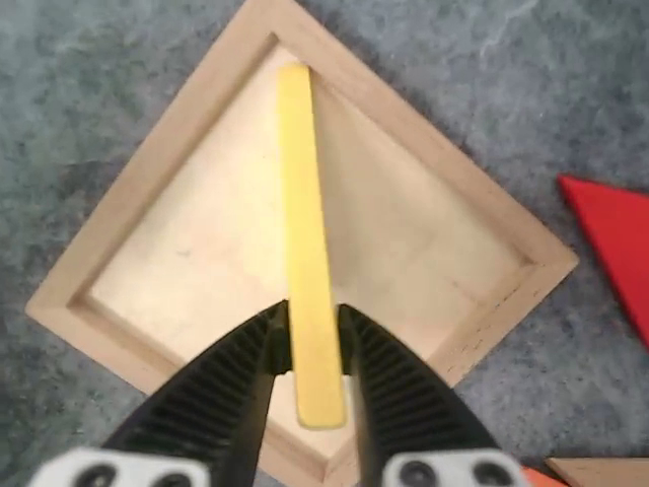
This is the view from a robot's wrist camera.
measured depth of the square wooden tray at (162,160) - 0.14 m
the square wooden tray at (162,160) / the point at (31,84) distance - 0.05 m
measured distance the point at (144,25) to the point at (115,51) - 0.01 m
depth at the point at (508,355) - 0.16 m
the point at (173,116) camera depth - 0.14 m
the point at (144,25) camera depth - 0.13 m
